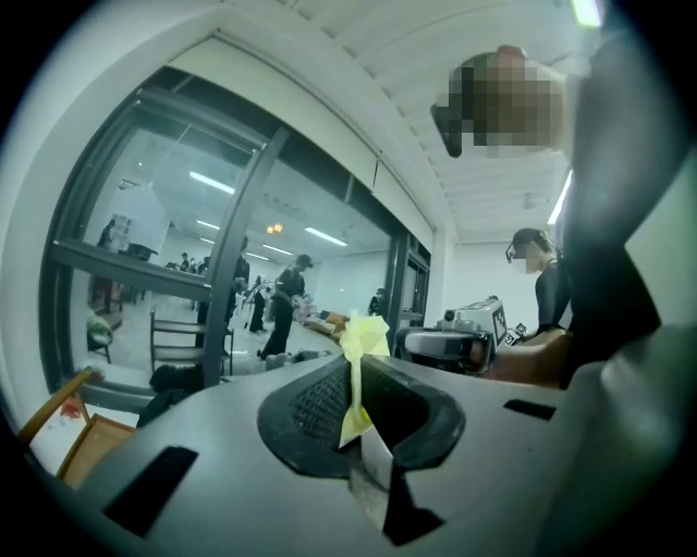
Find the depth of pixel (269, 156).
Options: 1435 mm | 726 mm
Answer:
726 mm
What distance separates pixel (426, 361) from the camera?
Options: 209 mm | 380 mm
Answer:
209 mm
Could you estimate how far pixel (346, 355) is from the camera?
Options: 172 mm | 101 mm
Answer:
101 mm
What is the true 3D distance from pixel (426, 361) to pixel (437, 141)?
Options: 1380 mm | 2133 mm
Answer:
2133 mm
For the log: distance between pixel (269, 156) and pixel (346, 355)?
Options: 1788 mm | 1046 mm | 3057 mm
Answer:
1046 mm
please estimate depth for pixel (352, 166)
Options: 2298 mm | 1127 mm
Answer:
1127 mm
Which sits closer to the camera, pixel (457, 187) or pixel (430, 325), in this frame?
Options: pixel (457, 187) | pixel (430, 325)
Answer:
pixel (457, 187)
How far does the camera sit from pixel (437, 141)?
Options: 2107 mm | 1371 mm
Answer:
1371 mm
